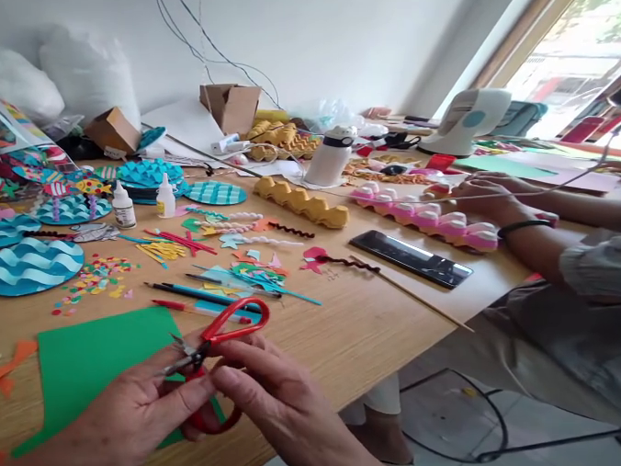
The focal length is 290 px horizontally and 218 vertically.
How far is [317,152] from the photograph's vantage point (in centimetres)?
79.2

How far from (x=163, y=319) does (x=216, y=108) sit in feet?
3.367

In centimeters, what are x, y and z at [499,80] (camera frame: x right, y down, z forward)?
(108.2, -125.3, 242.6)

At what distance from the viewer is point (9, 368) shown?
0.189 m

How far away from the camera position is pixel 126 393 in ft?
0.448

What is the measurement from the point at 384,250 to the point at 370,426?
0.680m

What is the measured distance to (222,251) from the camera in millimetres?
449

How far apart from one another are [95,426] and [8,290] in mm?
294

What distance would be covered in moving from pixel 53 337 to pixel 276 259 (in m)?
0.332

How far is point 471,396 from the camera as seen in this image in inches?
46.53

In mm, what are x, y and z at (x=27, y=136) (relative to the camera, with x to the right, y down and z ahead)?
(-526, -258, 415)

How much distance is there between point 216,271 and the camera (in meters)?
0.400

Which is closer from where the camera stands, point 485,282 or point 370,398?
point 485,282

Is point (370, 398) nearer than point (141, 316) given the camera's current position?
No

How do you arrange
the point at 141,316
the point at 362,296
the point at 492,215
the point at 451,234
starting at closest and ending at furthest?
the point at 141,316 < the point at 362,296 < the point at 451,234 < the point at 492,215

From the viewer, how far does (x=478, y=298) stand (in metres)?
0.514

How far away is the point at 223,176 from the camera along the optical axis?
0.756 meters

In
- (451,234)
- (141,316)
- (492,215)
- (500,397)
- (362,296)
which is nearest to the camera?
(141,316)

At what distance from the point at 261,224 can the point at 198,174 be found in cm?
31.7

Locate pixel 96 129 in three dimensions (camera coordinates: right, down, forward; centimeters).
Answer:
(-57.7, -39.8, 67.5)

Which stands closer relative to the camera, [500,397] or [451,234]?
[451,234]

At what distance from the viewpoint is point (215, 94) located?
0.976m

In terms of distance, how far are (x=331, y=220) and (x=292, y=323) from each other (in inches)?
11.66
